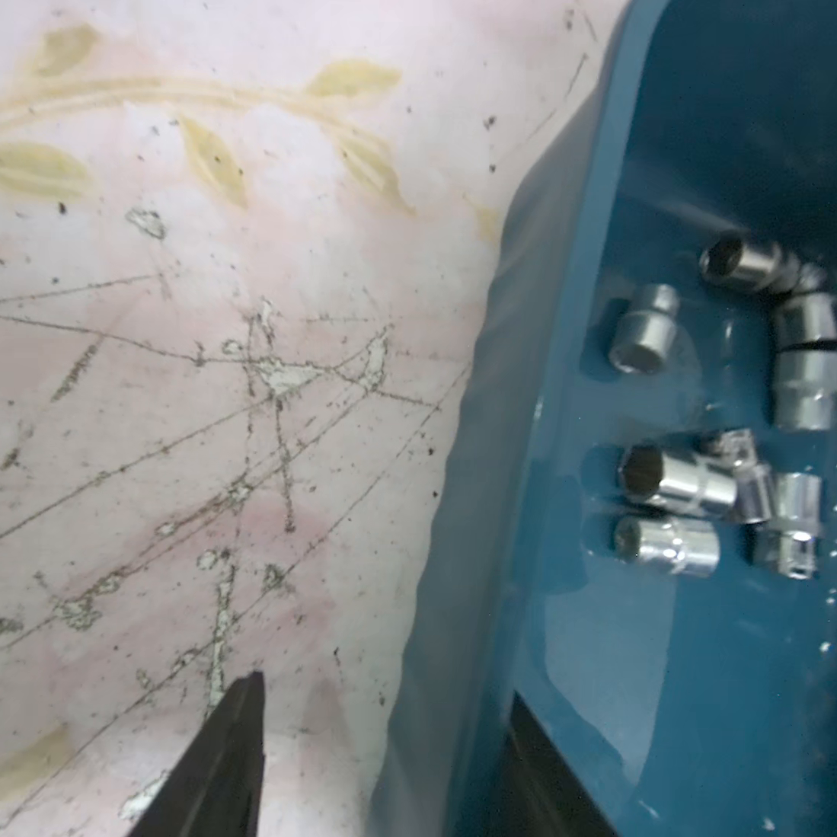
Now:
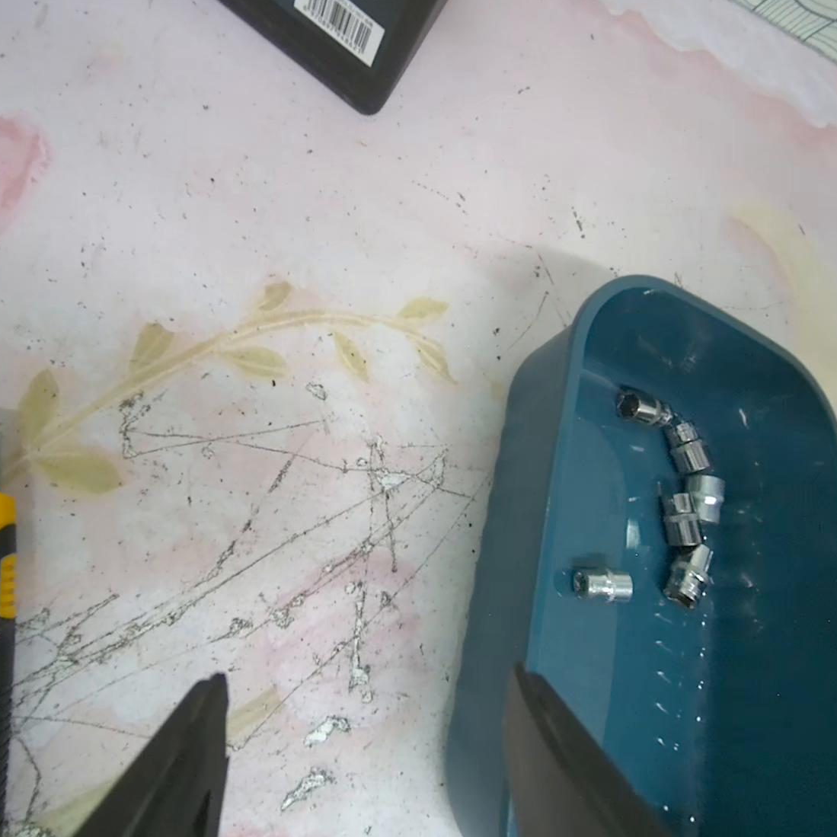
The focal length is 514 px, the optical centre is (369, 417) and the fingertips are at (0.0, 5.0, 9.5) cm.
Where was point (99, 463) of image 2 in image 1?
out of view
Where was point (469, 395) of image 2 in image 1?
[436, 233]
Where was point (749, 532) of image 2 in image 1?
out of view
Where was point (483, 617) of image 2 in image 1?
[427, 609]
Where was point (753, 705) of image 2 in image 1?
out of view
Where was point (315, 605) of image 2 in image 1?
[142, 589]
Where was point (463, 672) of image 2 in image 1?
[401, 693]
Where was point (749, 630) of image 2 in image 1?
out of view
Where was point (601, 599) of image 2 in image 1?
[660, 568]
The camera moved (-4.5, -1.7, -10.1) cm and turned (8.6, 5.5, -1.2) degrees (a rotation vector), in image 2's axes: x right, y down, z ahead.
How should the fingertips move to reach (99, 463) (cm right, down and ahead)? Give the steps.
Same point in image 1: out of view, so can't triangulate
Depth ≈ 19.5 cm
Right of the camera ≈ -10.2 cm
Down from the camera ≈ 1.6 cm
Offset = (right, down, depth) - fingertips = (-10.2, 1.6, 19.5) - (0.0, 5.0, 9.5) = (-10.2, -3.4, 10.0) cm
Is that point where the fingertips would close? no
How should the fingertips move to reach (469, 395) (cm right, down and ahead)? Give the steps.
Same point in image 1: (436, 233)
Lens distortion: small
Without the rotation = (436, 233) rotated by (-8.6, -5.5, 1.2) degrees = (387, 318)
Parallax in x = 387 - 469 = -82 px
Pixels from centre = 387 - 369 = 18 px
Depth = (focal length · move right - pixels from centre · move ahead) / parallax = (514 · (-4.5) - 18 · (-10.1)) / (-82) = (-2313 - (-181.8)) / (-82) = -2131.2 / (-82) = 26.0 cm
Right of the camera = (x - centre x) · depth / focal length = (469 - 369) · 26.0 / 514 = 5.1 cm
Down from the camera = (y - centre y) · depth / focal length = (395 - 417) · 26.0 / 514 = -1.1 cm
Offset = (right, down, depth) - fingertips = (5.1, -1.1, 26.0) - (0.0, 5.0, 9.5) = (5.1, -6.1, 16.5) cm
Is that point where the fingertips would close? no
